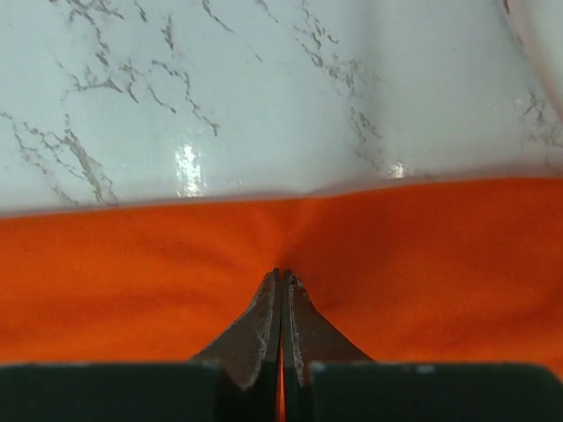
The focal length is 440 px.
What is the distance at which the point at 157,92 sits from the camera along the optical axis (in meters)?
0.150

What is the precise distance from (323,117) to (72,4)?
91 mm

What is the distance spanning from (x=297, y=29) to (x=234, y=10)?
0.021 metres

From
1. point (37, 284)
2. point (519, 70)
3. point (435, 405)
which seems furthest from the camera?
point (37, 284)

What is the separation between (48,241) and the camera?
0.561 feet

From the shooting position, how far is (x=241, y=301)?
0.538 ft

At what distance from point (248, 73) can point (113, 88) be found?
0.048 metres

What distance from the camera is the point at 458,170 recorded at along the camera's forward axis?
14.5cm

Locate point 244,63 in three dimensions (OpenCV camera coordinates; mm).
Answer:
(-12, -48, 144)

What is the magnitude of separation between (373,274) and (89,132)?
114 millimetres

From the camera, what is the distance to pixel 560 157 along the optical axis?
0.140 meters

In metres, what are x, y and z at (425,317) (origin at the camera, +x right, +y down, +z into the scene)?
(0.052, 0.038, 0.154)

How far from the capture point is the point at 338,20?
0.449 ft

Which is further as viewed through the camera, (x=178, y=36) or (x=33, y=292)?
(x=33, y=292)

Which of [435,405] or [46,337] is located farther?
[46,337]

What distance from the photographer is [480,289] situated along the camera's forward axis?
14.9 cm

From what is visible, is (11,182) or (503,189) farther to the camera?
(11,182)

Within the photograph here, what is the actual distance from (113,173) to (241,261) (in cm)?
5.7

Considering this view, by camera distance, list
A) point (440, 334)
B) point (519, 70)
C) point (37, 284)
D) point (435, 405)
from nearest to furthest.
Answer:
1. point (435, 405)
2. point (519, 70)
3. point (440, 334)
4. point (37, 284)

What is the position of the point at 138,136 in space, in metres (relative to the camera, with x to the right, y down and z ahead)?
(-0.051, -0.027, 0.156)

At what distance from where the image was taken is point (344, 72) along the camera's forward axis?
0.141m

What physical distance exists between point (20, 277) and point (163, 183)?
7.5 centimetres

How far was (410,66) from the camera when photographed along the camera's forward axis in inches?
5.43
